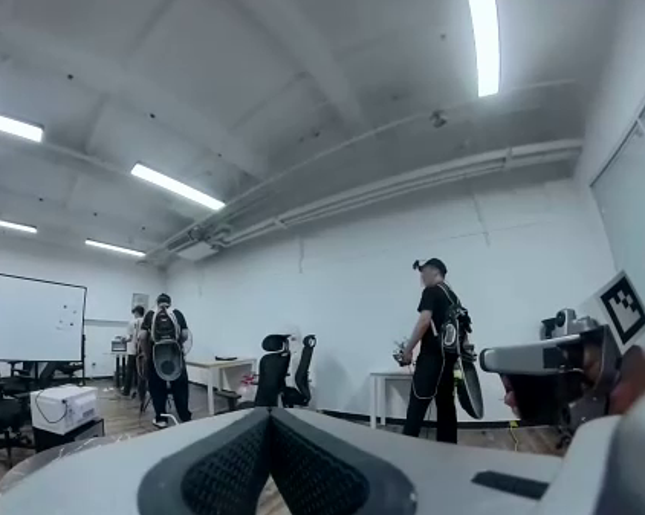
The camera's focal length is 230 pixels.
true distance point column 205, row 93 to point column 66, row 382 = 5.8 metres
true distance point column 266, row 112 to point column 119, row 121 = 1.9 metres
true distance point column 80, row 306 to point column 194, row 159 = 2.6 metres
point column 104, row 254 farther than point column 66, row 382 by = 1.7 metres
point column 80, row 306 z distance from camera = 1.7 metres
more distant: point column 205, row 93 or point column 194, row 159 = Point column 194, row 159
